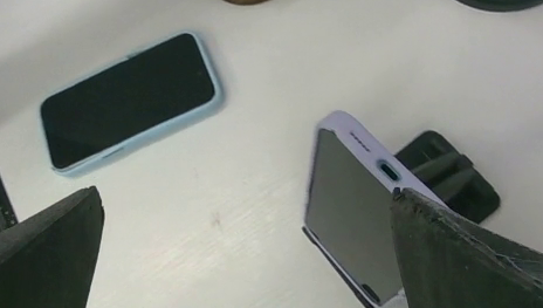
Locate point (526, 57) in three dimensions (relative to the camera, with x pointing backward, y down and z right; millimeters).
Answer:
(-364, -69, 181)

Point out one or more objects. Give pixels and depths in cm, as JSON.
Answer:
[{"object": "small black stand", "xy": [447, 180], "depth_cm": 30.6}, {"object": "white-cased phone", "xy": [354, 216], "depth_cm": 25.0}]

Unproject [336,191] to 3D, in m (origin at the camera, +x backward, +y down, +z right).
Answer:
(-0.247, 0.018, 0.031)

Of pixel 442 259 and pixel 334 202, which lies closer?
pixel 442 259

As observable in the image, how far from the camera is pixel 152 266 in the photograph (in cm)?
37.3

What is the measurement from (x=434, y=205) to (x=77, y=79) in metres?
0.374

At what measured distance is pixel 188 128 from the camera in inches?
15.64

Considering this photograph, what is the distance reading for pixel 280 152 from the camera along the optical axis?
37.8 centimetres

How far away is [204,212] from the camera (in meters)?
0.376

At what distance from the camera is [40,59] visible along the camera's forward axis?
17.38 inches

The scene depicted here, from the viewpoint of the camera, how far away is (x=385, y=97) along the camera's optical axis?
37.5cm

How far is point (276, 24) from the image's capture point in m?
0.407

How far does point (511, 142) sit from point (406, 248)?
0.251m

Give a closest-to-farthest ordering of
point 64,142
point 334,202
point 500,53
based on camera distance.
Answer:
point 334,202, point 500,53, point 64,142

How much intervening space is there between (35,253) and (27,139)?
0.359 m

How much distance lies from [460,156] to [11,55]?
0.389m

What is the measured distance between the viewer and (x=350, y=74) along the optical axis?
0.385m

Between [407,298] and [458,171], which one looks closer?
[407,298]
